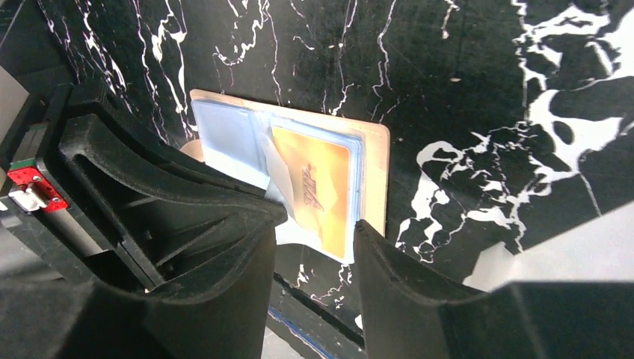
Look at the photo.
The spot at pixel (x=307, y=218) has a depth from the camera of twenty-three centimetres.
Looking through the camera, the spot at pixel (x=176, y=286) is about seven centimetres away.
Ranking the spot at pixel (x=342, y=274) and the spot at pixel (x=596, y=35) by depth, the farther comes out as the spot at pixel (x=342, y=274).
